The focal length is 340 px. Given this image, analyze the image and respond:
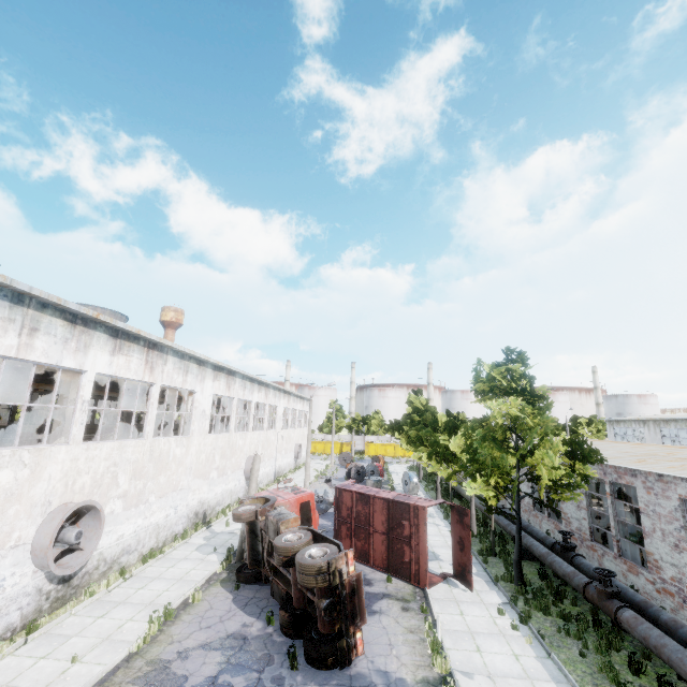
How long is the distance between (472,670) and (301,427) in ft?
141

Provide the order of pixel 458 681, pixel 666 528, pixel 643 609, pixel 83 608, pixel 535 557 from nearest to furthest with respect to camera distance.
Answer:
pixel 458 681 < pixel 643 609 < pixel 83 608 < pixel 666 528 < pixel 535 557

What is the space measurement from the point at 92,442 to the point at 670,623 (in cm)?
1960

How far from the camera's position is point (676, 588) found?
12102 millimetres

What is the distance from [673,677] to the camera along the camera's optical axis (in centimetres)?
931

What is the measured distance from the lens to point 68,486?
11914 mm

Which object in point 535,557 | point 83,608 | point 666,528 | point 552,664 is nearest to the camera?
point 552,664

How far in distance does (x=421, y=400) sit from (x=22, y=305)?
159 feet

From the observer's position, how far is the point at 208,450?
868 inches

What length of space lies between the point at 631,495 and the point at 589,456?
853 cm

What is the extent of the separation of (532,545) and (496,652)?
7136 mm

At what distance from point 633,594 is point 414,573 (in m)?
7.31

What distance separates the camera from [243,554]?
52.8ft

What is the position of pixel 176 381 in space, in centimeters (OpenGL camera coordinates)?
(-893, -204, -1838)

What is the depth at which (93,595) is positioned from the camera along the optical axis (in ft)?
40.2

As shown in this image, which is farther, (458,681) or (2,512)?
(2,512)

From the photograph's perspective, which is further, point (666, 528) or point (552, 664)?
point (666, 528)

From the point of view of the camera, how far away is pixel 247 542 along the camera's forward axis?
572 inches

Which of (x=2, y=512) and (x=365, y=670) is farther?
(x=2, y=512)

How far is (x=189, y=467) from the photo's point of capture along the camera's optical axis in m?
19.8

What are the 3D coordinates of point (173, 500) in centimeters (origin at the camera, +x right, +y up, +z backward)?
(-902, -833, -1820)

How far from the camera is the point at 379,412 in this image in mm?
78062

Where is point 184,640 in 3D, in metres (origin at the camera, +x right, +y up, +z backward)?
(-4.74, -8.83, -10.22)
